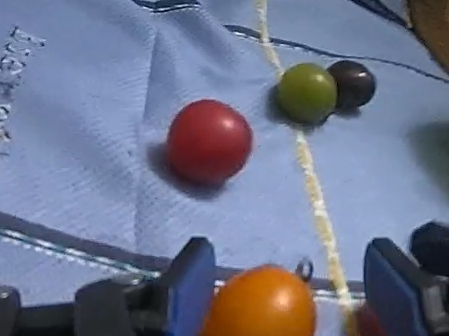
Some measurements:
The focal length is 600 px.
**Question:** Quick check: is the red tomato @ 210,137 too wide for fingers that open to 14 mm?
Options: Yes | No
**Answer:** Yes

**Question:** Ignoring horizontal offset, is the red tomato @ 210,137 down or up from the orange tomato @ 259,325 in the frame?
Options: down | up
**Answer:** up

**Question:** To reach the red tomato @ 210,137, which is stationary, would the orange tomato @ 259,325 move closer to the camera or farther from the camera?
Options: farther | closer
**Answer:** farther

